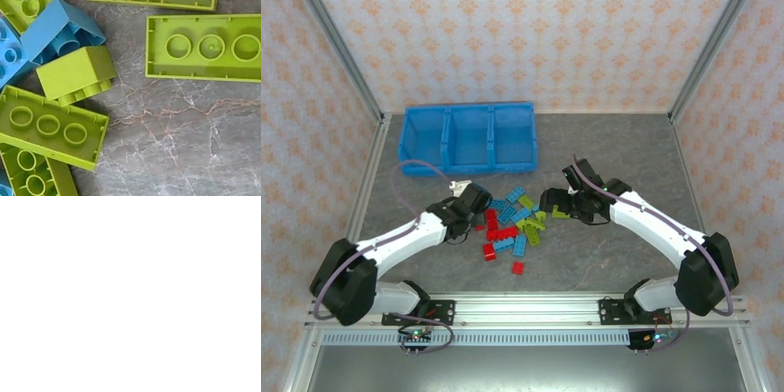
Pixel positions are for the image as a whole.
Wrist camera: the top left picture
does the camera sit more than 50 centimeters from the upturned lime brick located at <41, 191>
No
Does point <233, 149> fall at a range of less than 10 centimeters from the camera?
No
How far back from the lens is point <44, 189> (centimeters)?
21.3 centimeters
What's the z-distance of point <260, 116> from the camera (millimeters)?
193 millimeters
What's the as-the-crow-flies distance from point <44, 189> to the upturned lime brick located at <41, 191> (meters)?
0.006 meters
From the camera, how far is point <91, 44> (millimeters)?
201 millimeters
